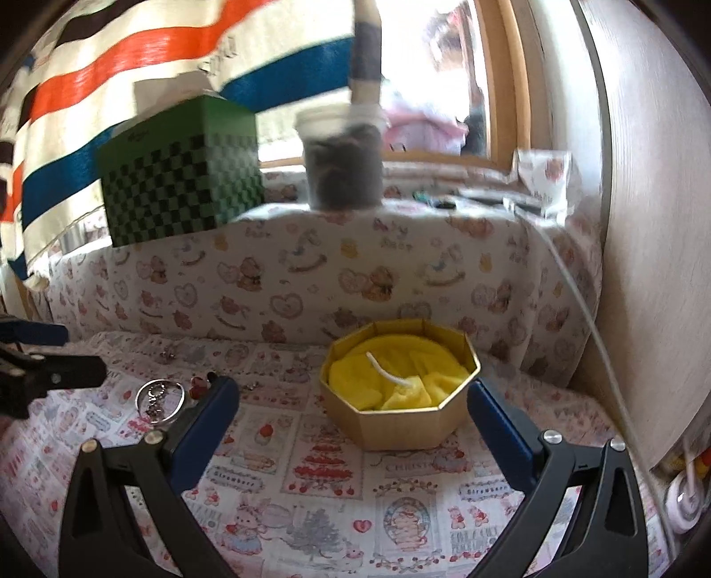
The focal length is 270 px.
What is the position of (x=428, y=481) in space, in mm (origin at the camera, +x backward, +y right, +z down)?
(-146, 49, 120)

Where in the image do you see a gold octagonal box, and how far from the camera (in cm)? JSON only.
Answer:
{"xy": [400, 391], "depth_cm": 16.7}

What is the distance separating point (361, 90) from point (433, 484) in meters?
0.328

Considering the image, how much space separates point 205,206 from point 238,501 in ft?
0.791

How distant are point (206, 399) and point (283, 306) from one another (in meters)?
0.199

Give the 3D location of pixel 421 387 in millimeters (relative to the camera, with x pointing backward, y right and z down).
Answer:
(-170, 44, 58)

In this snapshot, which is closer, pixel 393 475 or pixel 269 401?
pixel 393 475

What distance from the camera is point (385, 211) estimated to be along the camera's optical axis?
0.237 m

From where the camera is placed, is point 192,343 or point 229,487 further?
point 192,343

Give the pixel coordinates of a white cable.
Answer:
(586, 311)

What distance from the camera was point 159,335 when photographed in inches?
12.24

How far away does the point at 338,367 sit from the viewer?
8.79 inches

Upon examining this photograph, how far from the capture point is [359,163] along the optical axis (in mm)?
232

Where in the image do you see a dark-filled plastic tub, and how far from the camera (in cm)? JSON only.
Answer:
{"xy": [342, 160], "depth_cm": 22.9}

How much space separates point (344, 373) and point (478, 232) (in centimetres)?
17.3

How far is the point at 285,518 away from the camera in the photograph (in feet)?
0.411

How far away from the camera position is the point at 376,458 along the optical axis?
168 mm

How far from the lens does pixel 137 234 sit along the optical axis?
8.90 inches

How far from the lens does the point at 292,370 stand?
0.261 metres

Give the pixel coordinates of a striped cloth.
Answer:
[133,89]

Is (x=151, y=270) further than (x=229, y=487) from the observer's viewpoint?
Yes
